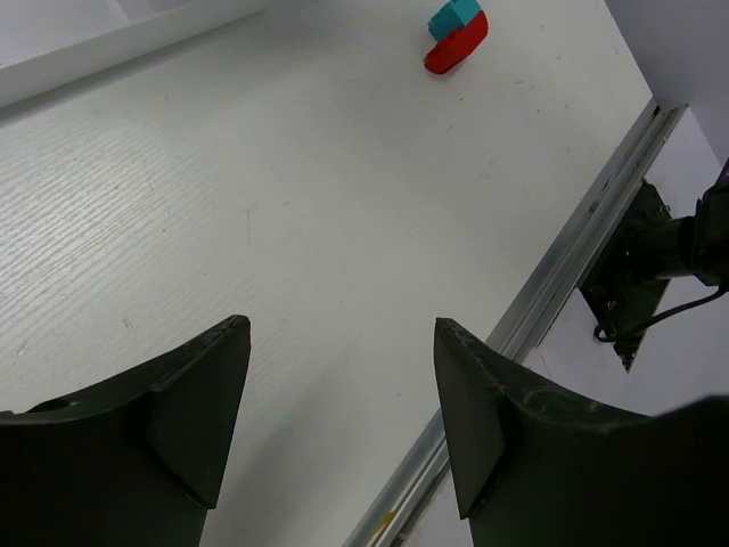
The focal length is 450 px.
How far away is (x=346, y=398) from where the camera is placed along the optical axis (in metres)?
0.313

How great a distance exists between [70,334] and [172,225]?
8.1 centimetres

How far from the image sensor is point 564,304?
43.7cm

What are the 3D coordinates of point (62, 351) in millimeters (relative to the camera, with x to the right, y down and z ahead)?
(-155, 39, 233)

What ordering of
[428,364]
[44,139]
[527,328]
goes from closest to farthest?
[44,139] → [428,364] → [527,328]

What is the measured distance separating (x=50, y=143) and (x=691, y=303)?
598 millimetres

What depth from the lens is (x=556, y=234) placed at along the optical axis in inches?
17.75

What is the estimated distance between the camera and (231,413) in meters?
0.131

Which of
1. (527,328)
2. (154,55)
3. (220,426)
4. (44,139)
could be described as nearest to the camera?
(220,426)

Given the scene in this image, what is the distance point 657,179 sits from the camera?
0.558 metres

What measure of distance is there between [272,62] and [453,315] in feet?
0.778

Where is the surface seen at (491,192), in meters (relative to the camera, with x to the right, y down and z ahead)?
(0.124, -0.079, 0.409)

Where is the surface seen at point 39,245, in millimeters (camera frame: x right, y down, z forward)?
(-167, -17, 233)

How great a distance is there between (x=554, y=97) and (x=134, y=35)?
1.349 ft

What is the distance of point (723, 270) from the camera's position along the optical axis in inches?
15.67

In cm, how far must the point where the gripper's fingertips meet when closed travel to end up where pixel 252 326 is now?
14.9

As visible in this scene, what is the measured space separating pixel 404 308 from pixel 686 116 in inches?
22.12

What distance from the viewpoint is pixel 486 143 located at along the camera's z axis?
1.358 feet

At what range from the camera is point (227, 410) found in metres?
0.126

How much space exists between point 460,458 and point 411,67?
1.147 ft

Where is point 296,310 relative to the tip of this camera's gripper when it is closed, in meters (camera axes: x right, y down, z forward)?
(-0.034, 0.005, 0.152)

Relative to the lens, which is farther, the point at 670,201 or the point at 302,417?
the point at 670,201

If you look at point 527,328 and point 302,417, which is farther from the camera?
point 527,328

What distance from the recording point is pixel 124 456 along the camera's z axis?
7.2cm

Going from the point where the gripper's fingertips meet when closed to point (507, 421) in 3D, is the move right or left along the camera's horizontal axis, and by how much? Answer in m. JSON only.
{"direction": "right", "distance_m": 0.031}

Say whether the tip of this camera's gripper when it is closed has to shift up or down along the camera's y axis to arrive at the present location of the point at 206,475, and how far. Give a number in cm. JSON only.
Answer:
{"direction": "down", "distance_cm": 3.2}
